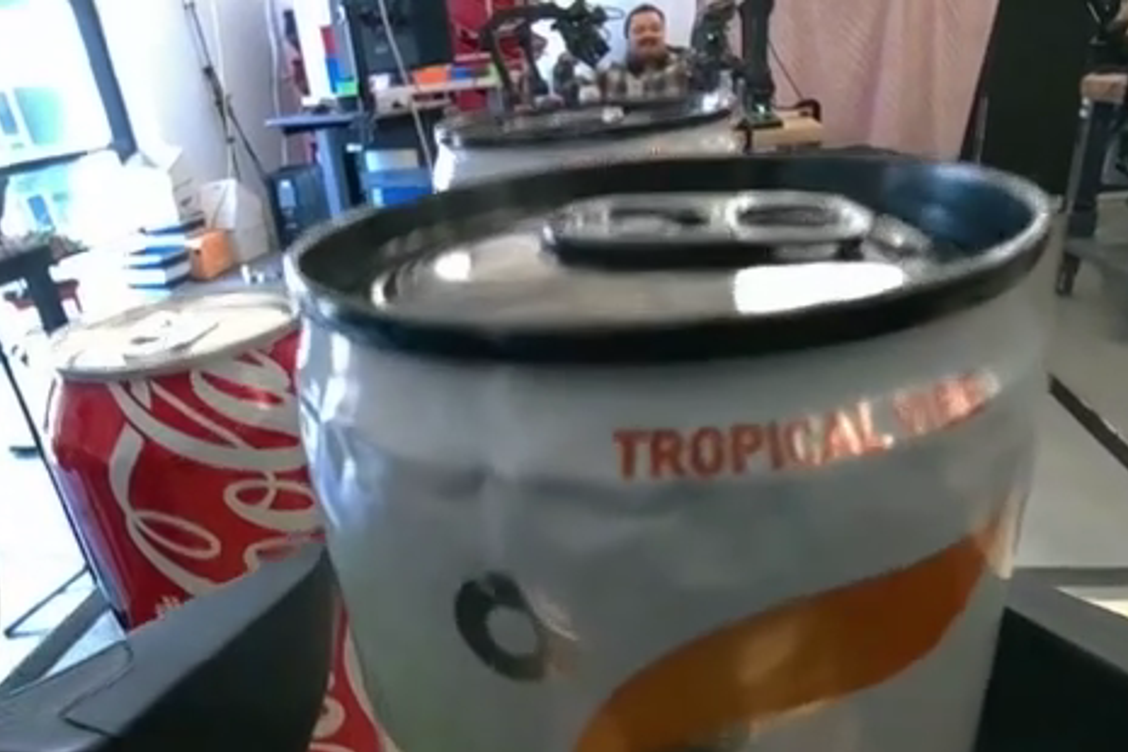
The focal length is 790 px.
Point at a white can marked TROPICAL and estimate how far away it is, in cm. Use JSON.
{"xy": [668, 486], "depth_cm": 5.3}
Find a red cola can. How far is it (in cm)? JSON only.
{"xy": [207, 508], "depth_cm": 15.3}
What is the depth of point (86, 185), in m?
4.779
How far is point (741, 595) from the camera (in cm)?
5.5
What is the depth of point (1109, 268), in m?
3.204
